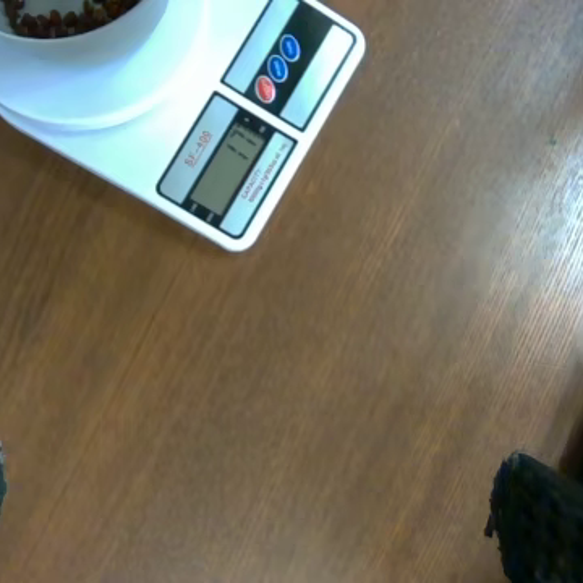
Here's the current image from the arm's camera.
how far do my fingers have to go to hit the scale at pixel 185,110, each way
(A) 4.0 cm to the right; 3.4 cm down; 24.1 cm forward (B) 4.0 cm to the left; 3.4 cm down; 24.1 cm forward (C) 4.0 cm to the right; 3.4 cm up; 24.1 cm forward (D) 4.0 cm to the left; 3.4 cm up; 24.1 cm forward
D
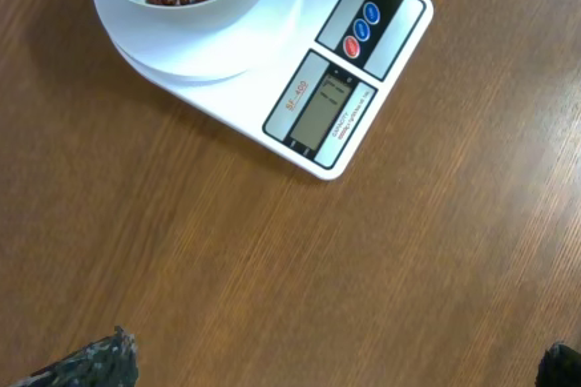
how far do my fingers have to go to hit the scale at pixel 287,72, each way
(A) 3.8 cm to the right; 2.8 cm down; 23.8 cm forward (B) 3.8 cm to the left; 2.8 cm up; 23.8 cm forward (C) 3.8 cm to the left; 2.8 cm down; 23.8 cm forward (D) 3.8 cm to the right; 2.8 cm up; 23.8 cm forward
B
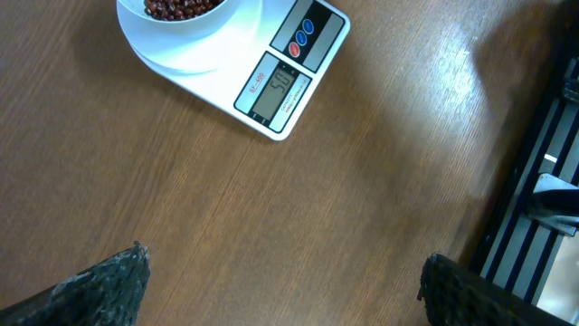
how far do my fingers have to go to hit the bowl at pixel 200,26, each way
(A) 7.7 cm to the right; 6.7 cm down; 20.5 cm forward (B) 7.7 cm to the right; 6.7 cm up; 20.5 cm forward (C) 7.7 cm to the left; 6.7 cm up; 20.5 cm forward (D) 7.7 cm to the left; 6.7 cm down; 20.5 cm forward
C
